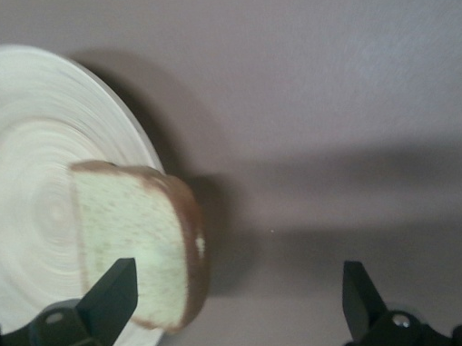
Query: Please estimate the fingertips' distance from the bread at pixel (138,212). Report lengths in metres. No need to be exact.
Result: 0.10 metres
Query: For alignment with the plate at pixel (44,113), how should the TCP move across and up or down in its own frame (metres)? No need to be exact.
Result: left 0.18 metres; up 0.07 metres
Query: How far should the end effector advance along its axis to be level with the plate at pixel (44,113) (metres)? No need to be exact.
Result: 0.15 metres
